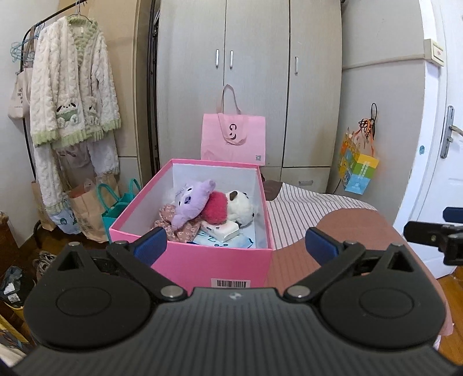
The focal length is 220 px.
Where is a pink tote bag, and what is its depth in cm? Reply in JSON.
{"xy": [230, 137], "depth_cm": 104.3}
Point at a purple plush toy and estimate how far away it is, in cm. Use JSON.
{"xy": [192, 199], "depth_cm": 35.7}
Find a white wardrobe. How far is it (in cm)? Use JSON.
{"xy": [278, 51], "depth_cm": 99.8}
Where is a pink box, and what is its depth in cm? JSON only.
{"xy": [190, 265], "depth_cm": 24.2}
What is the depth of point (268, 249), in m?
0.227
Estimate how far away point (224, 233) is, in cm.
36.1
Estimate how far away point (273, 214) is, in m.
0.499
